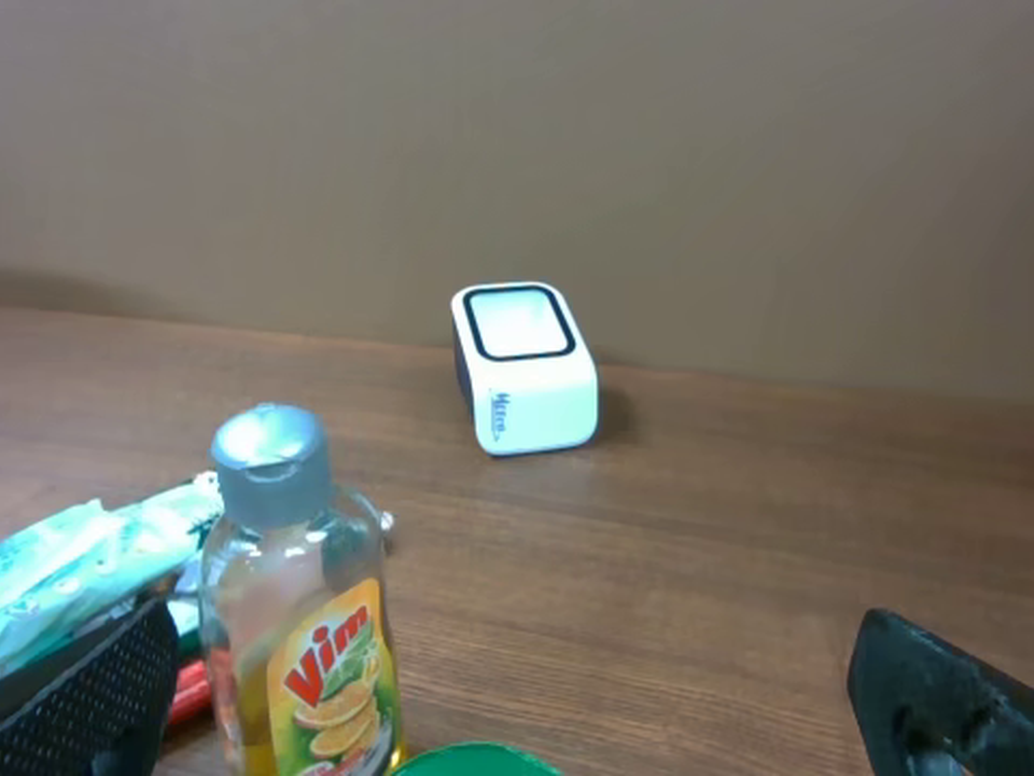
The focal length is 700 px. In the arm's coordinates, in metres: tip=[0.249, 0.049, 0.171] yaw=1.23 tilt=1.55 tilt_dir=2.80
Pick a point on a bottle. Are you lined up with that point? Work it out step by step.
Bottle: pixel (294, 615)
Where the gripper would land, going straight down: below the image
Gap right in the image ≈ -0.063 m
Gap up in the image ≈ 0.081 m
Image right, in the arm's axes = (cos(yaw), sin(yaw)) = (cos(1.23), sin(1.23)) = (0.334, 0.942)
Image up, in the arm's axes = (-sin(yaw), cos(yaw)) = (-0.942, 0.334)
Move = gap right × image right + gap up × image up = -0.063 × (0.334, 0.942) + 0.081 × (-0.942, 0.334) = (-0.097, -0.032) m
Goal = tip + move = (0.249, 0.049) + (-0.097, -0.032) = (0.152, 0.017) m
Length of the move = √((-0.097)² + (-0.032)²) = 0.102 m
Lined up (within 0.02 m)? 0.102 ≥ 0.02, so no
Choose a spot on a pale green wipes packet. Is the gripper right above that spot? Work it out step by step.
Pale green wipes packet: pixel (1, 613)
Where the gripper would land, going straight down: below the image
Gap right in the image ≈ -0.218 m
Gap up in the image ≈ 0.151 m
Image right, in the arm's axes = (cos(yaw), sin(yaw)) = (cos(1.23), sin(1.23)) = (0.334, 0.942)
Image up, in the arm's axes = (-sin(yaw), cos(yaw)) = (-0.942, 0.334)
Move = gap right × image right + gap up × image up = -0.218 × (0.334, 0.942) + 0.151 × (-0.942, 0.334) = (-0.215, -0.155) m
Goal = tip + move = (0.249, 0.049) + (-0.215, -0.155) = (0.034, -0.106) m
Length of the move = √((-0.215)² + (-0.155)²) = 0.265 m
Lined up (within 0.02 m)? 0.265 ≥ 0.02, so no
